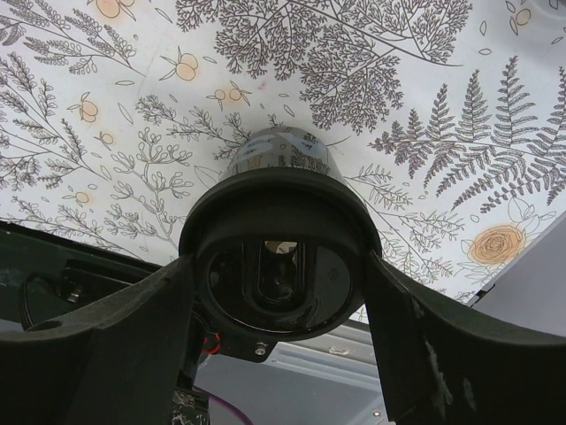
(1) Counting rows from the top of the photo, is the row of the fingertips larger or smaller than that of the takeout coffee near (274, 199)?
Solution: larger
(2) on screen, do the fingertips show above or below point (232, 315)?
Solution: above
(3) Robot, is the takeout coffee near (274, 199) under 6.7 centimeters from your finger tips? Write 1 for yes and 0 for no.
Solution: 1
